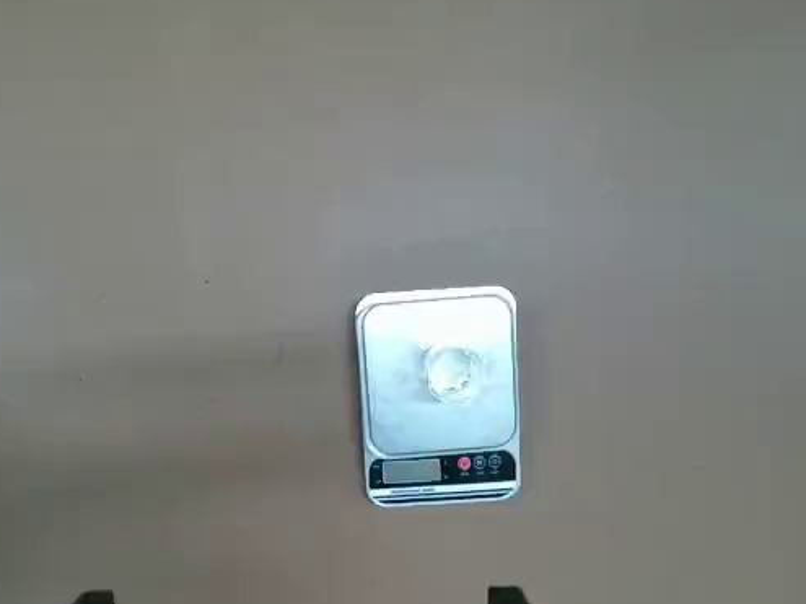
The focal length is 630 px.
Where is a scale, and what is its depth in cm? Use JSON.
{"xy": [435, 347], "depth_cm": 56.8}
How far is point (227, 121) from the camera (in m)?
0.573
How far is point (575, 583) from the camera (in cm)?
62.6
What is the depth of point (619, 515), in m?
0.617
